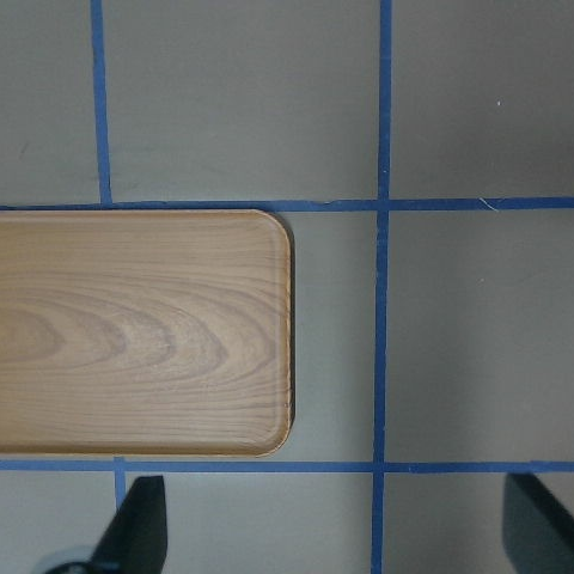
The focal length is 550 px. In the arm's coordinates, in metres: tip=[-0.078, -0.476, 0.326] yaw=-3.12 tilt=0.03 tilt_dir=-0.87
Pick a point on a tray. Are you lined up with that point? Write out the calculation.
Tray: at (110, 331)
Spot straight below the gripper: (312, 320)
Offset right in the picture: about -0.184 m
Offset up in the picture: about -0.007 m
Picture right, in the arm's axes = (cos(yaw), sin(yaw)) = (cos(-3.12), sin(-3.12)) = (-1.000, -0.022)
Picture up, in the arm's axes = (-sin(yaw), cos(yaw)) = (0.022, -1.000)
Move = offset right * picture right + offset up * picture up = -0.184 * (-1.000, -0.022) + (-0.007) * (0.022, -1.000) = (0.184, 0.011) m
Target = tip + move = (-0.078, -0.476) + (0.184, 0.011) = (0.106, -0.465) m
Length of the move = sqrt(0.184^2 + 0.011^2) = 0.184 m
Lined up (within 0.02 m)? 0.184 >= 0.02, so no
